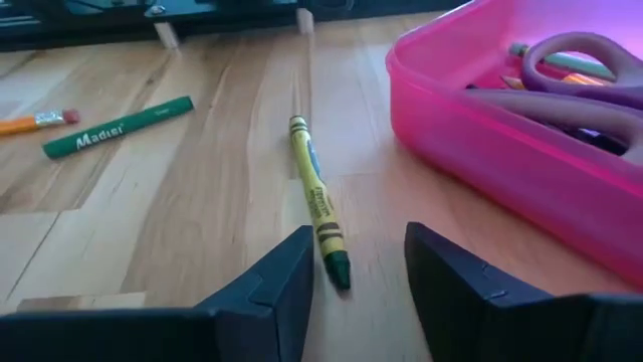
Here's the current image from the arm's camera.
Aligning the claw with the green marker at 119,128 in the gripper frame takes 118 millimetres left and 23 millimetres up.
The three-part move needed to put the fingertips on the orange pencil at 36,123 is 172 millimetres left, 24 millimetres up and 84 millimetres forward.
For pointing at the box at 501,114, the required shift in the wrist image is up.
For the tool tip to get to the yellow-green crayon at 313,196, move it 15 millimetres left, 7 millimetres up and 19 millimetres forward.
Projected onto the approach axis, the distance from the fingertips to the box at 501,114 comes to 9 millimetres.
